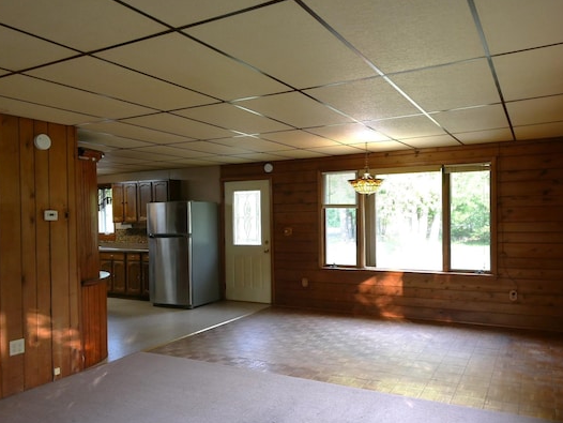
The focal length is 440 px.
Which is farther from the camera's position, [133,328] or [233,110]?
[133,328]

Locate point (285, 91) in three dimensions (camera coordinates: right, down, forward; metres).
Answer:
(0.03, -0.80, 2.97)

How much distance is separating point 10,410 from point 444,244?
479cm

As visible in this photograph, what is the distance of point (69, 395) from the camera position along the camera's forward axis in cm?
339

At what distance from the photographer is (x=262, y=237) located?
686 centimetres

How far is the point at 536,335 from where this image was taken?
4.72 m

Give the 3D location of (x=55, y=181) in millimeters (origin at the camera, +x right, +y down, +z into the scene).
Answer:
(-1941, -253, 3821)

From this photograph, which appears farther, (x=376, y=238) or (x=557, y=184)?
(x=376, y=238)

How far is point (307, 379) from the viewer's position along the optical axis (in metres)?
3.58

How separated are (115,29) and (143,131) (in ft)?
7.66

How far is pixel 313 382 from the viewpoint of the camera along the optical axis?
3.51 m

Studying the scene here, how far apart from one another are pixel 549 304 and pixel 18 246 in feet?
17.8

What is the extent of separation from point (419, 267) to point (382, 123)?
247cm

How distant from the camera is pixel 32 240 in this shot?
362 cm

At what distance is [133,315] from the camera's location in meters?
6.26

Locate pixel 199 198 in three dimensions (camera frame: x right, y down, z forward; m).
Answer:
(-1.39, -0.21, 7.47)

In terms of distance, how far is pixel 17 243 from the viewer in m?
3.51

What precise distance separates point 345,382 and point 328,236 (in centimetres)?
307

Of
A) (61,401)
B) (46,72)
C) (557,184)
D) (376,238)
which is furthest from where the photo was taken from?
(376,238)

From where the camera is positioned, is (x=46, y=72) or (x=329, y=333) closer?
(x=46, y=72)

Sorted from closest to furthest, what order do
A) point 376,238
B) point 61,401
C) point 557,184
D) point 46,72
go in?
point 46,72, point 61,401, point 557,184, point 376,238

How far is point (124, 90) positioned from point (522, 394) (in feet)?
11.7

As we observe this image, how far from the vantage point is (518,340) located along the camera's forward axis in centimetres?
459
